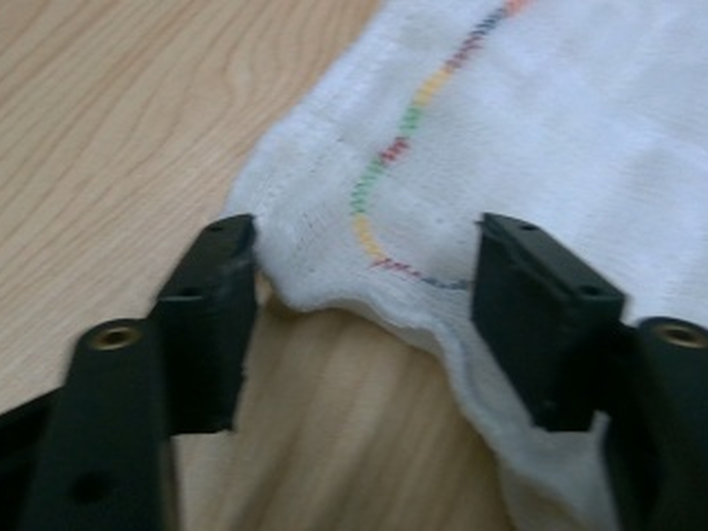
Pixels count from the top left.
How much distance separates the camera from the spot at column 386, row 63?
12.3cm

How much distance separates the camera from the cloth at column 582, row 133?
11.0cm

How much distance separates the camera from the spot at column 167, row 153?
12.7cm

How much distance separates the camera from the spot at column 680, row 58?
12.4cm

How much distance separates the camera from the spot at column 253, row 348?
10.8cm

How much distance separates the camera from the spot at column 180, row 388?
7.3cm

